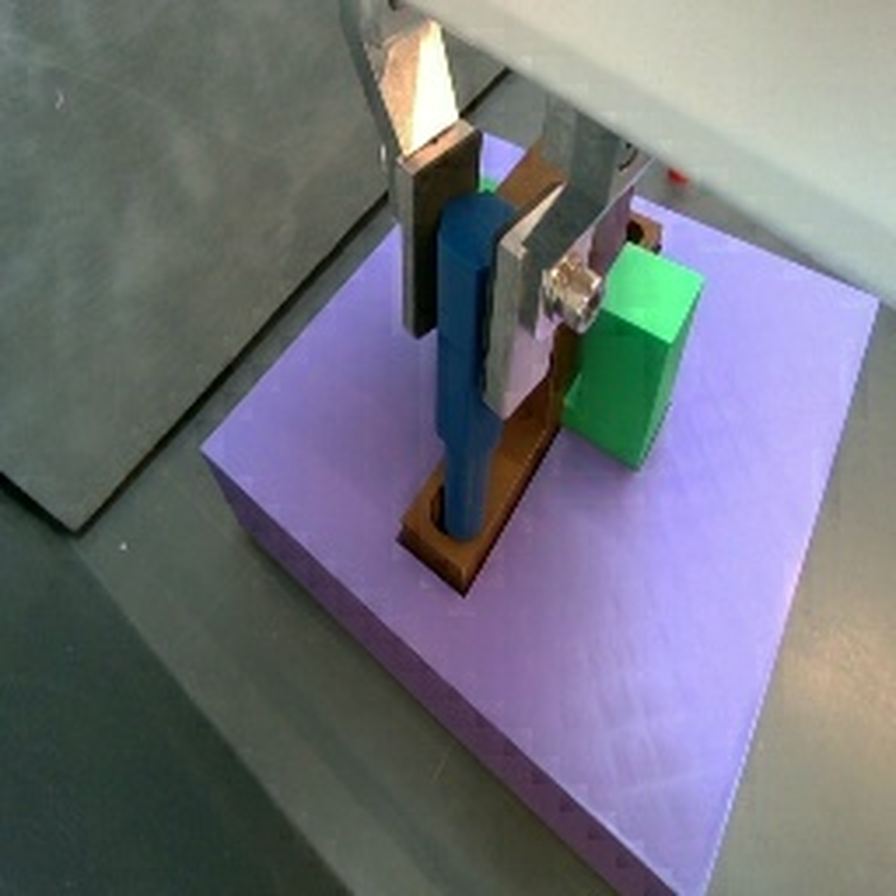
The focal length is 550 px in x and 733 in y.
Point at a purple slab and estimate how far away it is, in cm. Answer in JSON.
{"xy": [610, 659], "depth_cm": 19.0}
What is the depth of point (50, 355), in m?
0.290
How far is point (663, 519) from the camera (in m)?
0.213
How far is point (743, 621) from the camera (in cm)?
19.2
